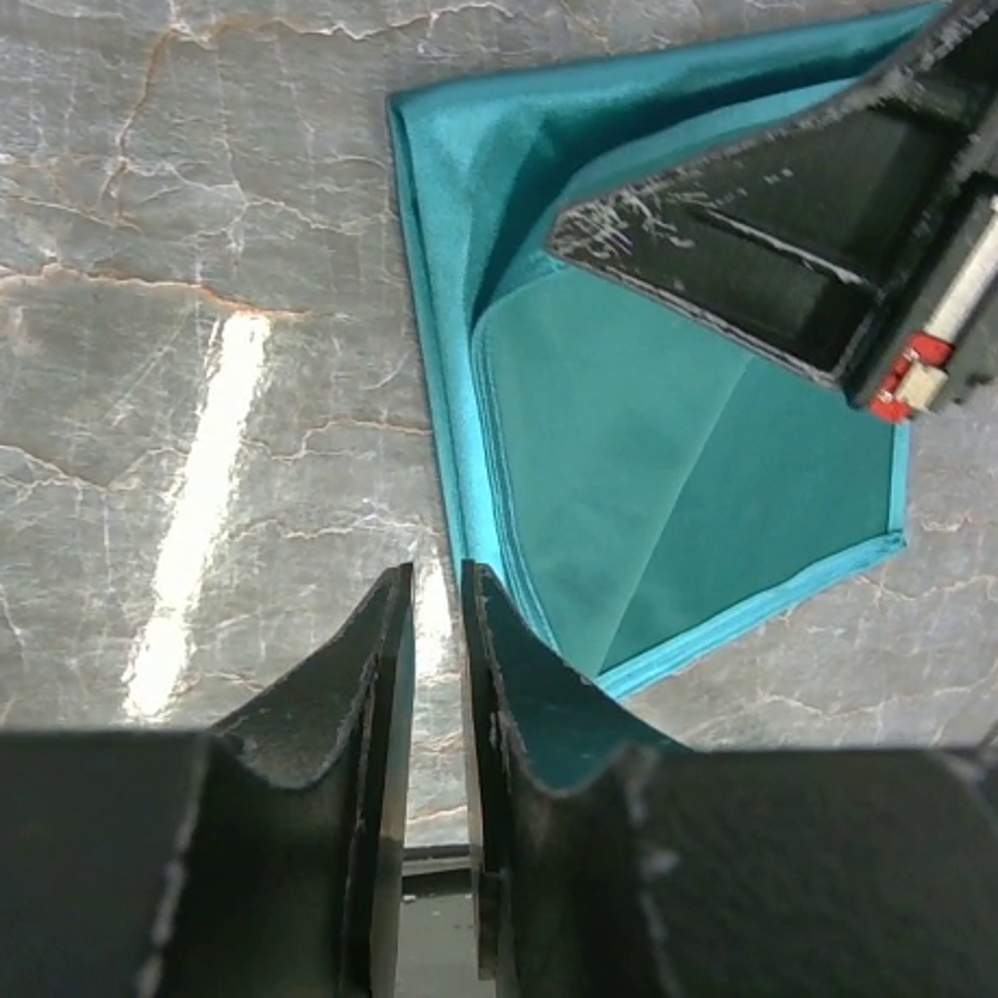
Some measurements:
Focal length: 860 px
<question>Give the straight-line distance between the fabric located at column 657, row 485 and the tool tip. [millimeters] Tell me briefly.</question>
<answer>Roughly 202 millimeters.</answer>
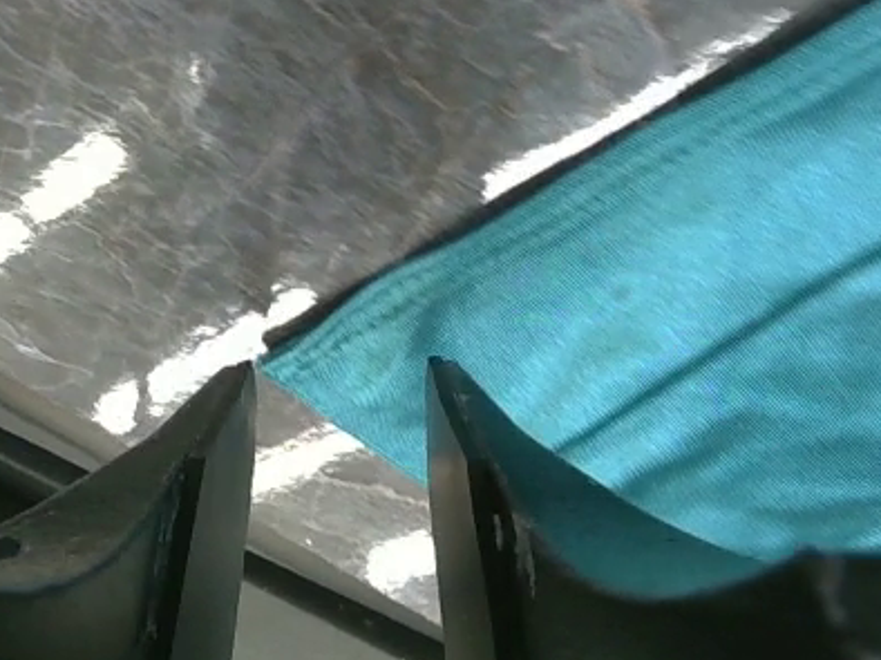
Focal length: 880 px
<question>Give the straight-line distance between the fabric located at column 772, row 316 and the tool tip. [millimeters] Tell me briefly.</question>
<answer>Roughly 76 millimeters.</answer>
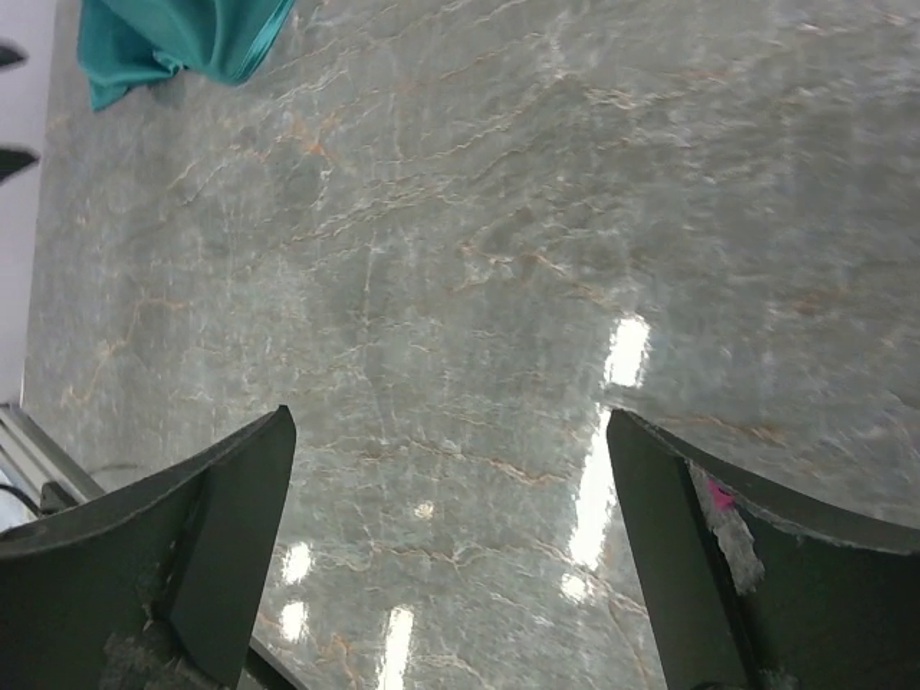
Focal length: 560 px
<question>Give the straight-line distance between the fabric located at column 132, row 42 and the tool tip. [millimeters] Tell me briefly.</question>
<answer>Roughly 447 millimeters.</answer>
